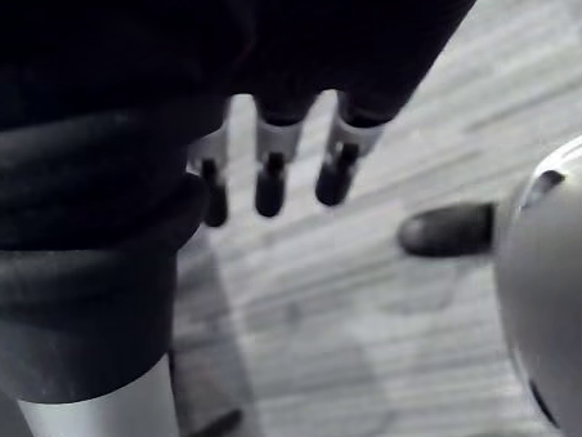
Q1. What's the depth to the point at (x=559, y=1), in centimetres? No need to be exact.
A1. 52 centimetres, roughly.

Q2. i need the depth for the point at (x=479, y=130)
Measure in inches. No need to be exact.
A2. The depth is 21 inches.

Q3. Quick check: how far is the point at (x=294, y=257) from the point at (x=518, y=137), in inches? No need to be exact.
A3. It comes to 13 inches.

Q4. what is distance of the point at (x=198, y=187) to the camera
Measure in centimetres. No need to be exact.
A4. 7 centimetres.

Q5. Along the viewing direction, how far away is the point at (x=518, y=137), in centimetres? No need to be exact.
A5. Roughly 52 centimetres.

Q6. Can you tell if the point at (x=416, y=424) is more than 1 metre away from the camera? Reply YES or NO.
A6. NO

